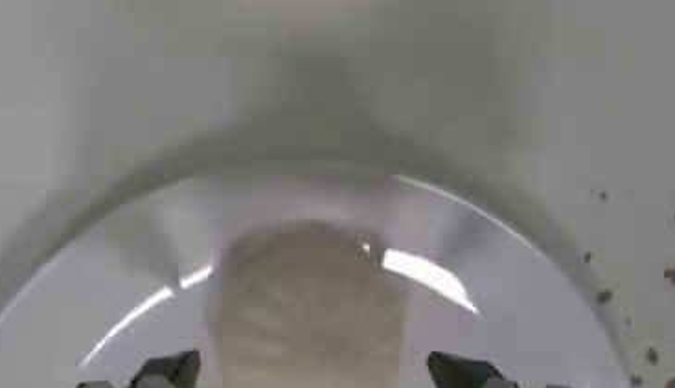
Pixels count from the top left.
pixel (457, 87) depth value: 290 mm
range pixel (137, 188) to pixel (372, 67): 119 mm
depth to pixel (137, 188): 256 mm
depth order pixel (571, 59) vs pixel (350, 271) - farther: pixel (571, 59)
